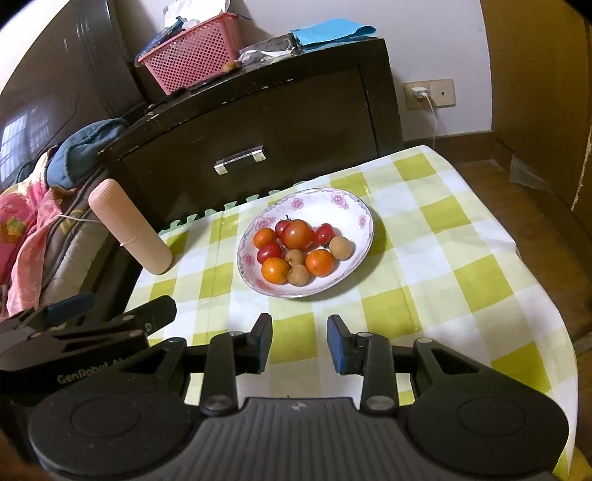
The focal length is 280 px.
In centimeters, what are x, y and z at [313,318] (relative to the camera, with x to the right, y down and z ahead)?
(1.8, 7.0, 30.9)

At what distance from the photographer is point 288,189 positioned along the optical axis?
474 millimetres

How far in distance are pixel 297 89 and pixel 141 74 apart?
511 mm

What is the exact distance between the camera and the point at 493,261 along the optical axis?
0.850 feet

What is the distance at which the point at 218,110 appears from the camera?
0.379 metres

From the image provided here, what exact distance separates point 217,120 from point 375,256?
12.55 inches

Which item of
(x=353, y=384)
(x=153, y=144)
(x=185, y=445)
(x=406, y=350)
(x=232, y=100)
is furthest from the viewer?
(x=153, y=144)

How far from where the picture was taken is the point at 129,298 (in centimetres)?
45.0

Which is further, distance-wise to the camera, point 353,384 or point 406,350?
point 353,384

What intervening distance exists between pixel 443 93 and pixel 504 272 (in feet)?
2.306

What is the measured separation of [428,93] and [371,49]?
0.504 meters

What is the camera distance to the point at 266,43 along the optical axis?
1.466 feet

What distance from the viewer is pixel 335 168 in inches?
18.11

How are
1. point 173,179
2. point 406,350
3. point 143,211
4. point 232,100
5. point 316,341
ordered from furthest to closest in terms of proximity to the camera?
1. point 143,211
2. point 173,179
3. point 232,100
4. point 316,341
5. point 406,350

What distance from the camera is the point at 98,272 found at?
0.418m

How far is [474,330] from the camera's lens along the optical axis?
0.228 metres

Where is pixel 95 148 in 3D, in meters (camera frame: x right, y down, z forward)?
(-0.424, -0.227, 0.429)

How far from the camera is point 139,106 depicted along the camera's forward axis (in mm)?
569

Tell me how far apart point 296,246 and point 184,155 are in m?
0.272

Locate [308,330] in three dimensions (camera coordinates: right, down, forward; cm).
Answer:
(1.2, 8.2, 30.0)

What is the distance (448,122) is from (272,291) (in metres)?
0.820

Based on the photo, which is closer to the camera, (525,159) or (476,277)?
(476,277)

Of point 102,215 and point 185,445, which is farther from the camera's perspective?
point 102,215
